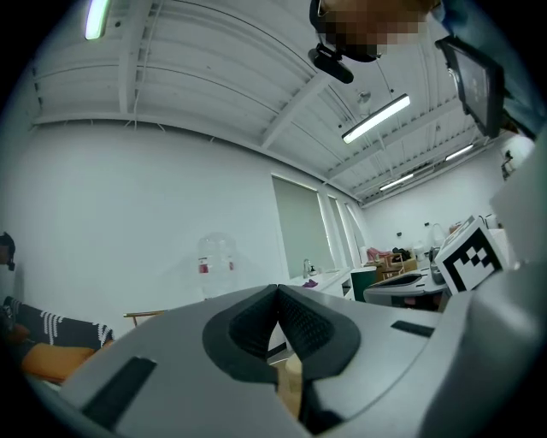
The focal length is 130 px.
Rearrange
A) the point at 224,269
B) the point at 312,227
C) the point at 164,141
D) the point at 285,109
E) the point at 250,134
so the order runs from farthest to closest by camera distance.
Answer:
the point at 312,227
the point at 250,134
the point at 285,109
the point at 164,141
the point at 224,269

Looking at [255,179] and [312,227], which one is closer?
[255,179]

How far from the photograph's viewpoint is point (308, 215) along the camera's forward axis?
8.105ft

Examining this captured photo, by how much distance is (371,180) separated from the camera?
3.421m

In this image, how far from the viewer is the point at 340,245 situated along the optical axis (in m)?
2.614

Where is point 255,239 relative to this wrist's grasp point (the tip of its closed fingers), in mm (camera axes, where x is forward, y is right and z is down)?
(1340, -230, 169)

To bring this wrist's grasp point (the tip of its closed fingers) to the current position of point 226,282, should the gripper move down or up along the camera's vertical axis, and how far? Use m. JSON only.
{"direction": "down", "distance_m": 0.360}

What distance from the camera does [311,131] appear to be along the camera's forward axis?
1.814m

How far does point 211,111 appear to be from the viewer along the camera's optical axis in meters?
1.266

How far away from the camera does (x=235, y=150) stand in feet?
5.672

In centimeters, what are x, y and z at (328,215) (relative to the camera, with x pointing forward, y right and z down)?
(283.4, 122.0, -12.2)

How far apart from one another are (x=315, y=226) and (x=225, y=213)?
1787mm

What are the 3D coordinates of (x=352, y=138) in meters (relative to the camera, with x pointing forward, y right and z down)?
(1.576, 1.157, -1.239)

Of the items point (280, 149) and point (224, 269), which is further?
point (280, 149)

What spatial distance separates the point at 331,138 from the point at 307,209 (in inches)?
55.23

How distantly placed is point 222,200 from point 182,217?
0.462 m

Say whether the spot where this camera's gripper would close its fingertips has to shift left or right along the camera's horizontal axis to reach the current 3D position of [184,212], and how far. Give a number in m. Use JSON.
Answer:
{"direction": "left", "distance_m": 0.871}

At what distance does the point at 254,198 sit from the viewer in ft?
5.364

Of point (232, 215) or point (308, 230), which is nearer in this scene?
point (232, 215)

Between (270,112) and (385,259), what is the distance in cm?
354.5

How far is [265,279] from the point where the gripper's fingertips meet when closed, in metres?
1.373

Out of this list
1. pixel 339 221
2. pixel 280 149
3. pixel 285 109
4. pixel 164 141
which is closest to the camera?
pixel 164 141

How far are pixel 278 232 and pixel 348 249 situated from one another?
2.397 metres

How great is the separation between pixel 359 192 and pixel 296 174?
8.570 feet

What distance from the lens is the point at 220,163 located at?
149.2cm

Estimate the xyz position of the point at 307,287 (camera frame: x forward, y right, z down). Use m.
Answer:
(1.099, 0.294, 0.616)

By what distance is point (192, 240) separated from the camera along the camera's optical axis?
104.9cm
